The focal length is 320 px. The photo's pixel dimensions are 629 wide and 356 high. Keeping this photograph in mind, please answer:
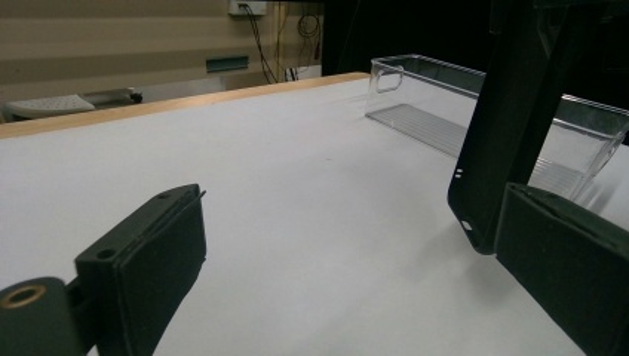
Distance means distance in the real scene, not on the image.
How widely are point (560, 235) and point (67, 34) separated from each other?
1.46m

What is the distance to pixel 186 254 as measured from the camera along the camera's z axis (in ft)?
0.27

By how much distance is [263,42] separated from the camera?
1.55 meters

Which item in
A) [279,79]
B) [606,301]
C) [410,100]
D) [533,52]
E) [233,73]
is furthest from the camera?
[279,79]

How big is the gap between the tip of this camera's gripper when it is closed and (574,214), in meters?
0.06

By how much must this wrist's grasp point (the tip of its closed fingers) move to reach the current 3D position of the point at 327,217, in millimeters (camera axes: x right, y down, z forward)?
(-1, 23, 138)

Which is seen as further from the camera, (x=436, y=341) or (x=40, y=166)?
(x=40, y=166)

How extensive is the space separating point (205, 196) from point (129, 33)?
1254mm

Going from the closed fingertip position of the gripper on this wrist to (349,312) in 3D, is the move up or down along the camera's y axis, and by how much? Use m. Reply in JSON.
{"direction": "down", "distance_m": 0.068}

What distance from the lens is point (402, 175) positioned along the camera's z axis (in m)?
0.31

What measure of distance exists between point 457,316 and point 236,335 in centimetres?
12.4

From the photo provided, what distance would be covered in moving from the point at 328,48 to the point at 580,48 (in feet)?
4.90

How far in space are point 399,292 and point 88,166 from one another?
279 millimetres

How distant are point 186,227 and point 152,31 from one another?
4.700 feet

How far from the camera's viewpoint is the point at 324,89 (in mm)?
523

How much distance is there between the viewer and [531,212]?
0.08 metres

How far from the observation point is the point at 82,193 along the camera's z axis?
25.1 centimetres

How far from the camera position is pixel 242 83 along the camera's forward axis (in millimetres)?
1605

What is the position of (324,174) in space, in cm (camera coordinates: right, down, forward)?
(0.8, -0.4, 30.4)

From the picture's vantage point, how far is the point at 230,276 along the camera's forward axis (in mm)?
196

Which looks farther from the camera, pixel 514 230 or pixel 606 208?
pixel 606 208

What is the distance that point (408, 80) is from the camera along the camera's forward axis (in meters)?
0.37

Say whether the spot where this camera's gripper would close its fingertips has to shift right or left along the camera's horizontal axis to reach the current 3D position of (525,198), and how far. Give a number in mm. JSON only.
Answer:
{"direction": "right", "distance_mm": 45}

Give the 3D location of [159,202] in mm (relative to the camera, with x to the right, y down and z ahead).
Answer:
(-40, 6, 83)

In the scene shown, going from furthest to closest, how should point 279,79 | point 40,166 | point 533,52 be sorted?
point 279,79 → point 40,166 → point 533,52

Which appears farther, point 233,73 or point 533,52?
point 233,73

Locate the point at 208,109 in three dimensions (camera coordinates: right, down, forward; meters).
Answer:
(-0.138, -0.089, 0.415)
